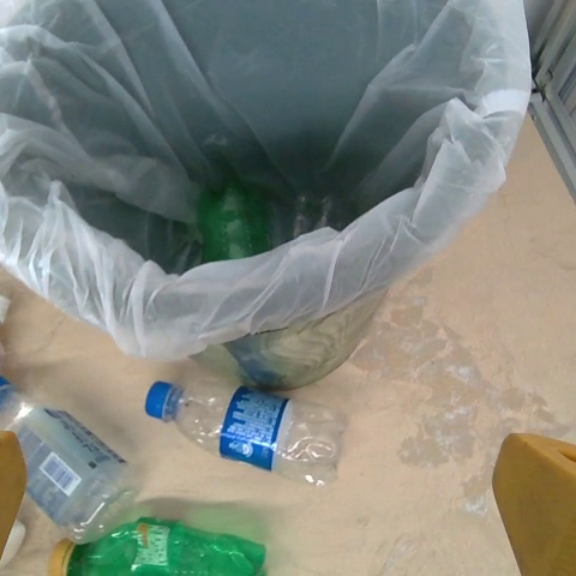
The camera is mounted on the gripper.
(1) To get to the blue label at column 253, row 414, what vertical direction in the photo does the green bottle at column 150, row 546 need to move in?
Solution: up
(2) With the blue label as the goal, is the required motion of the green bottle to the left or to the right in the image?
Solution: right
